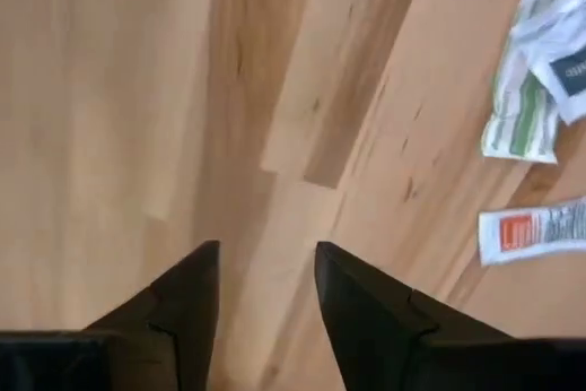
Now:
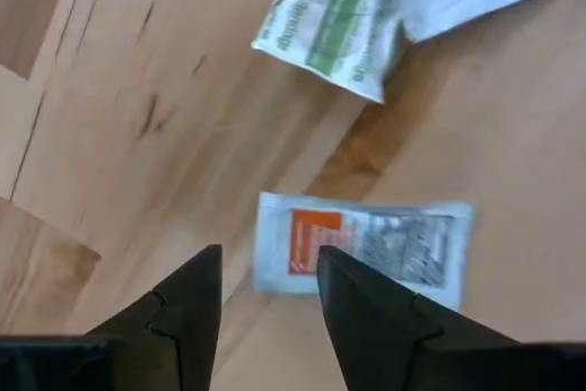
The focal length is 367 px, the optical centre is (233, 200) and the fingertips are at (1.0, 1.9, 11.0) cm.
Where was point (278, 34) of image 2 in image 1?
[491, 142]
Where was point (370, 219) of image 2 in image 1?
[550, 213]
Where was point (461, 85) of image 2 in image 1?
out of view
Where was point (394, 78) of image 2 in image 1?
[556, 142]
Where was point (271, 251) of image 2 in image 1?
[489, 241]
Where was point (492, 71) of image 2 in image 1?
out of view
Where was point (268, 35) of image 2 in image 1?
[485, 144]
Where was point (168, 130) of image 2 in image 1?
[420, 195]
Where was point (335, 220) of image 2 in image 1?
[528, 218]
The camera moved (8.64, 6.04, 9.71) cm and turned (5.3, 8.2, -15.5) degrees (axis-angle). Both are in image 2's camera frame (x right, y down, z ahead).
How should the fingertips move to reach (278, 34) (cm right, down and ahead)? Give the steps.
Same point in image 1: (491, 142)
Lens distortion: small
Corrected for the turn = (491, 142) rotated by (-5.3, -8.2, 15.5) degrees = (420, 237)
Shift in y = 237 - 34 = 203 px
Pixels from centre = 237 - 200 = 37 px
Depth = (focal length · move down - pixels from centre · move ahead) / shift = (367 · 6.04 - 37 · 9.71) / 203 = (2216.68 - 359.27) / 203 = 1857.41 / 203 = 9.1 cm
Right of the camera = (x - centre x) · depth / focal length = (278 - 233) · 9.1 / 367 = 1.1 cm
Down from the camera = (y - centre y) · depth / focal length = (34 - 200) · 9.1 / 367 = -4.1 cm
Offset = (right, down, depth) - fingertips = (1.1, -4.1, 9.1) - (1.0, 1.9, 11.0) = (0.1, -6.0, -1.9) cm
Would the fingertips close on that exact spot? no
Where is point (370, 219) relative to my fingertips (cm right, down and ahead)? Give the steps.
Same point in image 1: (550, 213)
Lens distortion: small
Corrected for the turn = (550, 213) rotated by (-5.3, -8.2, 15.5) degrees = (455, 315)
Shift in y = 315 - 219 = 96 px
Pixels from centre = 315 - 200 = 115 px
Depth = (focal length · move down - pixels from centre · move ahead) / shift = (367 · 6.04 - 115 · 9.71) / 96 = (2216.68 - 1116.65) / 96 = 1100.03 / 96 = 11.5 cm
Right of the camera = (x - centre x) · depth / focal length = (370 - 233) · 11.5 / 367 = 4.3 cm
Down from the camera = (y - centre y) · depth / focal length = (219 - 200) · 11.5 / 367 = 0.6 cm
Offset = (right, down, depth) - fingertips = (4.3, 0.6, 11.5) - (1.0, 1.9, 11.0) = (3.3, -1.3, 0.5) cm
Would the fingertips close on that exact spot? maybe
